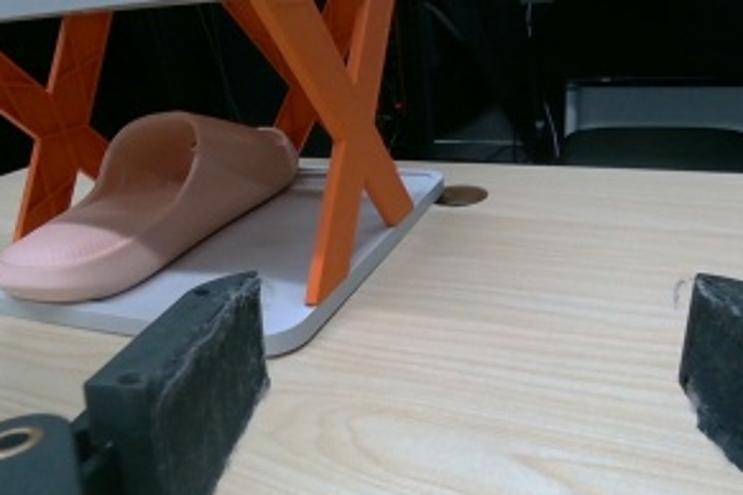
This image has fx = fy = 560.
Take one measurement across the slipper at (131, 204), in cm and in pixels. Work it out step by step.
Physical span ~ 19.9 cm
Edges: (1, 290), (249, 128)
Apparent span = sqrt((249 - 1)**2 + (290 - 128)**2) = 296 px
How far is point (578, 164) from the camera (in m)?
1.13
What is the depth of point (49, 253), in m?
0.31
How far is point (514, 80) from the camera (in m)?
2.22
